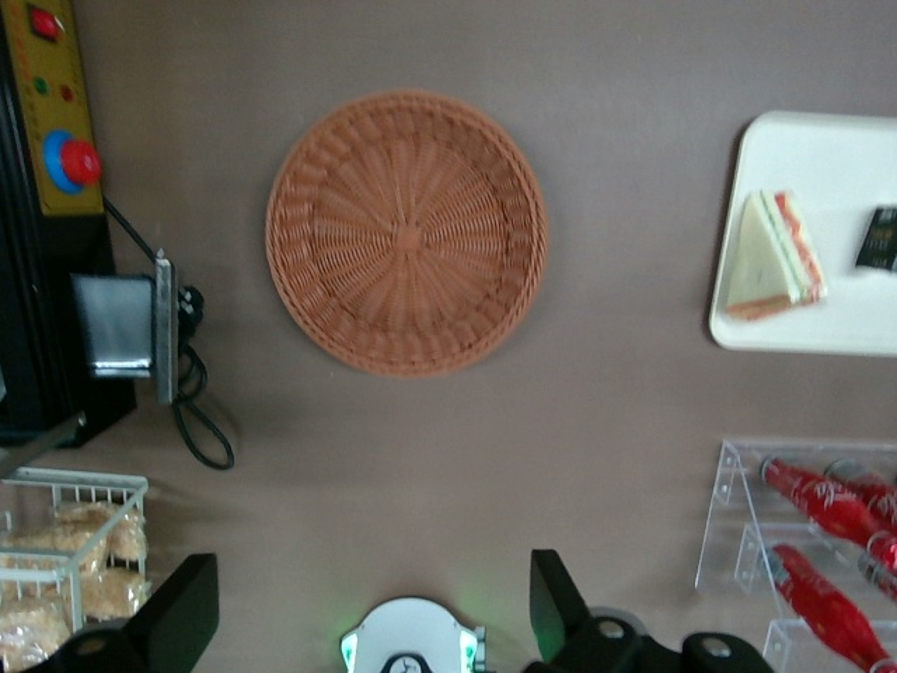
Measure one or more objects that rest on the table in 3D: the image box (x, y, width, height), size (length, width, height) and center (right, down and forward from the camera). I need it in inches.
1. round wicker basket: [266, 91, 281, 286], [11.3, 11.2, 2.1], [-1.8, -4.1, 23.4] in

